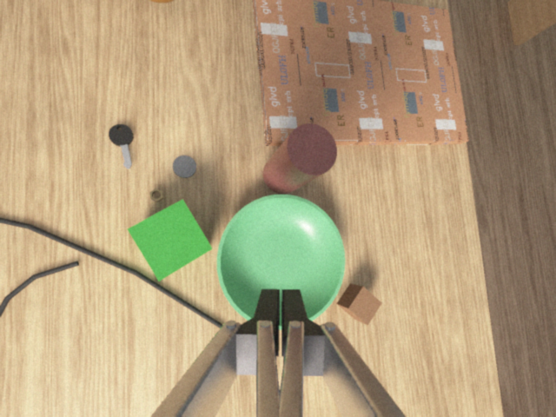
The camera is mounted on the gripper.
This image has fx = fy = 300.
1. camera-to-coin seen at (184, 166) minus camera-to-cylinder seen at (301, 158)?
about 54mm
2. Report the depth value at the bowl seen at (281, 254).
about 274mm
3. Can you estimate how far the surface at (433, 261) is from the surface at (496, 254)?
about 1258mm
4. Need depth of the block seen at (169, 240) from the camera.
about 215mm
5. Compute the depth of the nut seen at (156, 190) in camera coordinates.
about 252mm
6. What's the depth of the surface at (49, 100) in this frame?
about 244mm
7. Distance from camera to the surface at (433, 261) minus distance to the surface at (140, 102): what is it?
about 57mm
